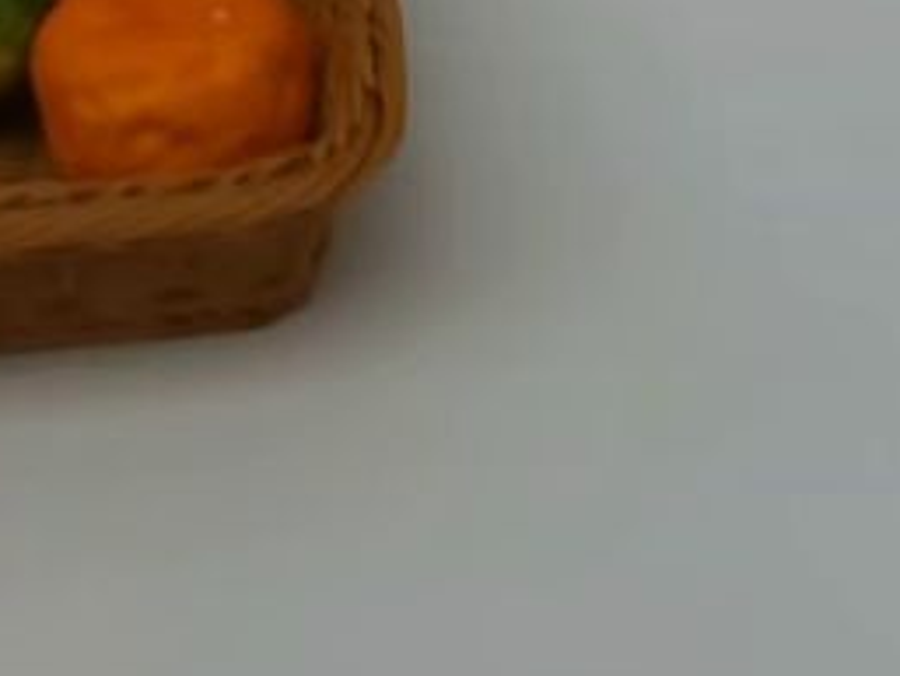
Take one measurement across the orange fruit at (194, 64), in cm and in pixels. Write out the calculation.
True size ≈ 7.0 cm
Edges: (33, 64), (316, 64)
Apparent size = 316 - 33 = 283 px
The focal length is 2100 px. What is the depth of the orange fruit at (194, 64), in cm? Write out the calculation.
Depth = focal length · true size / apparent size = 2100 · 7.0 / 283 = 51.9 cm
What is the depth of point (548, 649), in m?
0.468
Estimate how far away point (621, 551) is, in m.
0.486
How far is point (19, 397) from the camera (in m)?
0.531
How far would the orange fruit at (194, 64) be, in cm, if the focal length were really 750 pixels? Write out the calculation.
Depth = focal length · true size / apparent size = 750 · 7.0 / 283 = 18.6 cm
